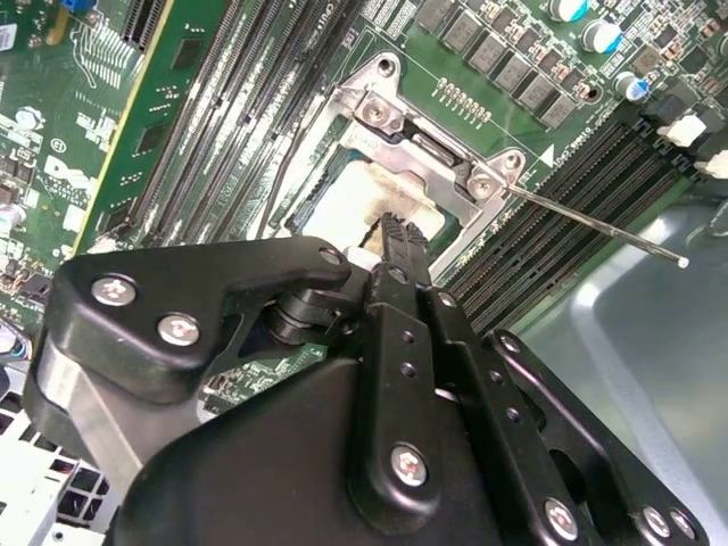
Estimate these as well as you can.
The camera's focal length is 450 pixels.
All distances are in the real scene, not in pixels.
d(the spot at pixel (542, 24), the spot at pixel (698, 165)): 71mm.
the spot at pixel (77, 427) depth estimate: 69mm.
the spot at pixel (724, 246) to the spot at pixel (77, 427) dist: 188mm.
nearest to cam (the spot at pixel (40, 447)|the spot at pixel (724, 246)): The spot at pixel (724, 246).
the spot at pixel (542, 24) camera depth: 136mm.
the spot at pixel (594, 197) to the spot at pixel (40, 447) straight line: 293mm.
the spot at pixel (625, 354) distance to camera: 163mm.
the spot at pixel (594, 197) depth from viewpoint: 167mm.
